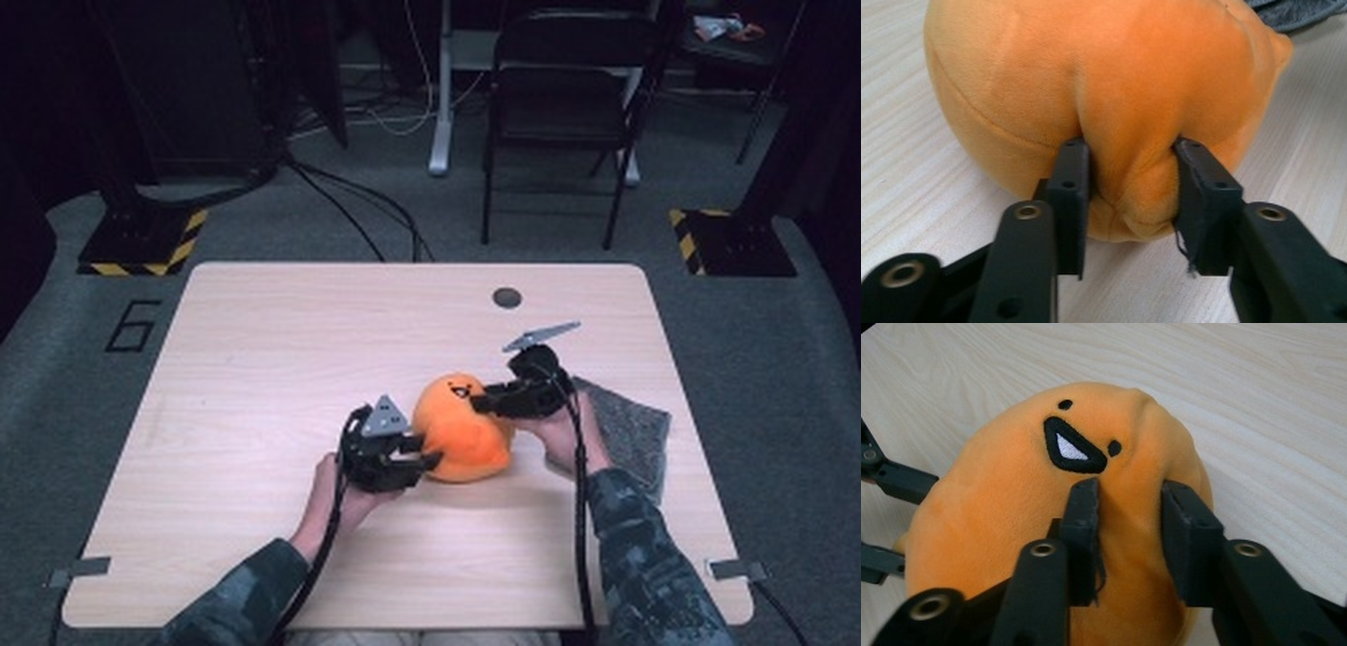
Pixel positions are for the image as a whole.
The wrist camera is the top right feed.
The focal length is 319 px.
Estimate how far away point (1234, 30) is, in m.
0.091
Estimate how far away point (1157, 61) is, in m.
0.098
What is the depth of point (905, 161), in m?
0.158
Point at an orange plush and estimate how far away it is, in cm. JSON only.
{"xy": [1107, 82], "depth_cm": 9.6}
